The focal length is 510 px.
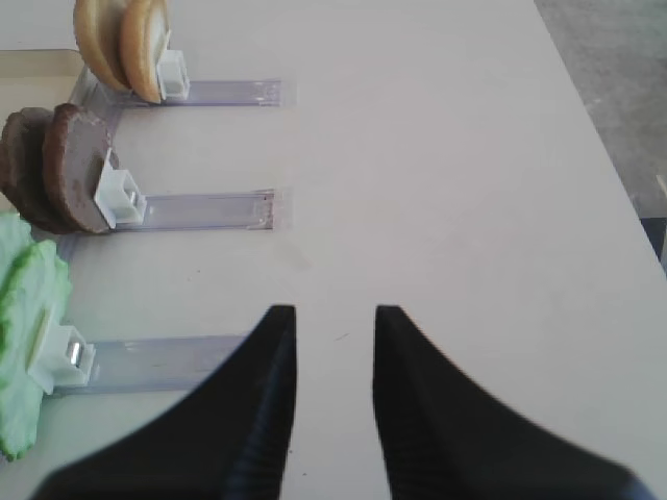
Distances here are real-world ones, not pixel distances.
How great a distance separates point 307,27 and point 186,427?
55.8cm

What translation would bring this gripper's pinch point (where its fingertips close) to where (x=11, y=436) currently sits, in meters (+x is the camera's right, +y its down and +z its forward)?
(-0.163, 0.077, 0.135)

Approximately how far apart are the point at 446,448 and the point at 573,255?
36.3 centimetres

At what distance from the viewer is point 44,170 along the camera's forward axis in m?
0.319

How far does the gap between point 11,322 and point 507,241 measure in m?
0.324

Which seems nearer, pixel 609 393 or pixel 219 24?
pixel 609 393

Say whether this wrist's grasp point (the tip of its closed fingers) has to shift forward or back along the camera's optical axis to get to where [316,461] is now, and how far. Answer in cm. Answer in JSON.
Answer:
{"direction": "forward", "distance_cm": 17.3}

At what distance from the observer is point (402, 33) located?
56.2 cm

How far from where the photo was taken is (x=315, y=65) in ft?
1.719

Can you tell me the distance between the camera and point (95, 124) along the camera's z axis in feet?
1.169

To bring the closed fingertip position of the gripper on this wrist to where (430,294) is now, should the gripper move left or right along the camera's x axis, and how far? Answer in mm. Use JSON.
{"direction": "right", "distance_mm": 68}

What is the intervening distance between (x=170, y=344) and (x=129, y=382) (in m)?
0.033

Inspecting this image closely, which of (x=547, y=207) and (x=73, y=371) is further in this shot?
(x=547, y=207)

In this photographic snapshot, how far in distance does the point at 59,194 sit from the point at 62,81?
0.236 metres

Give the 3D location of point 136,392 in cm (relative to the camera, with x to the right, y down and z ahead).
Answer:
(-12.5, 9.8, 31.9)

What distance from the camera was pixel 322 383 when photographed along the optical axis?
323 mm

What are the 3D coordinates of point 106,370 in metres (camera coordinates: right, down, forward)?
(-0.146, 0.087, 0.327)

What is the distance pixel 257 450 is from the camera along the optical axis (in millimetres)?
70

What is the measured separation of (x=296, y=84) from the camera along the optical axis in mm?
504

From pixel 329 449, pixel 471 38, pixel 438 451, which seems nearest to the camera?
pixel 438 451

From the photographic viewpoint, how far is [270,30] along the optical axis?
0.561m

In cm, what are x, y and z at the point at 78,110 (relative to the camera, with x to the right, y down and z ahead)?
(-17.1, -8.2, 34.0)

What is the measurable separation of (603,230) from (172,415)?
402 millimetres

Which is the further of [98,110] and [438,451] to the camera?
[98,110]

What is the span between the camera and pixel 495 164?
0.442 meters

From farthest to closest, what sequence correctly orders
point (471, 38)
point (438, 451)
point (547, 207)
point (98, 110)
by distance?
point (471, 38), point (98, 110), point (547, 207), point (438, 451)

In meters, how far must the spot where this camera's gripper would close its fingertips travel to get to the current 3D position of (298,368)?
0.217
